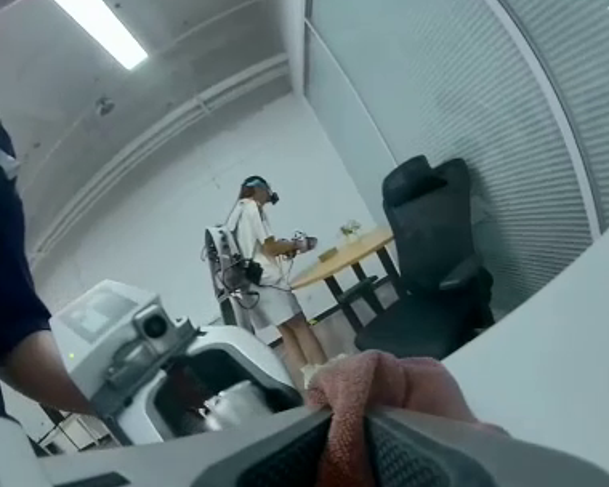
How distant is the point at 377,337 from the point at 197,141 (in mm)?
3083

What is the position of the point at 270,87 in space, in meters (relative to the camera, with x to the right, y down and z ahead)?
(-0.460, -1.899, 2.822)

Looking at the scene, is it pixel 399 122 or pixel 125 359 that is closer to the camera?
pixel 125 359

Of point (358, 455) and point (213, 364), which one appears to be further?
point (213, 364)

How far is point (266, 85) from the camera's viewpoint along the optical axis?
9.270ft

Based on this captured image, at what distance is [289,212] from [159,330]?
8.793 ft

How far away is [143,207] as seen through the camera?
3.048 metres

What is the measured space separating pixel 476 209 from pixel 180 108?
9.234ft

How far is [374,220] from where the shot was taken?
2647mm

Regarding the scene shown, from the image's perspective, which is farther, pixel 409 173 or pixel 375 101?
pixel 375 101

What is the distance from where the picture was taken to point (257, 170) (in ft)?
9.378

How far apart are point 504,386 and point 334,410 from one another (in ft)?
0.597

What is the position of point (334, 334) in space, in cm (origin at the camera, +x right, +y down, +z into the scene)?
(29.0, 92.7, 235.6)

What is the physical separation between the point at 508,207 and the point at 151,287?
3738 mm

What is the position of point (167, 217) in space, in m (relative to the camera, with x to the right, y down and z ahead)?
(-1.738, -0.369, 3.008)

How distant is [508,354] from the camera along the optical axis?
0.168 metres

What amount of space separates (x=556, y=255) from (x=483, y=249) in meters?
0.444

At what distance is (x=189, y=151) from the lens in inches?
116.81

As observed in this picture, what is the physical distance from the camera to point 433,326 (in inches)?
30.80

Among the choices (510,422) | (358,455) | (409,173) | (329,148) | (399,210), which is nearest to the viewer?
(358,455)

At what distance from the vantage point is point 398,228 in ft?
4.082

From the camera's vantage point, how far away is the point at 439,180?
97.1 cm

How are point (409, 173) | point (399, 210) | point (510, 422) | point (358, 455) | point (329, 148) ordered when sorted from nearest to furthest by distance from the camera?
point (358, 455), point (510, 422), point (409, 173), point (399, 210), point (329, 148)
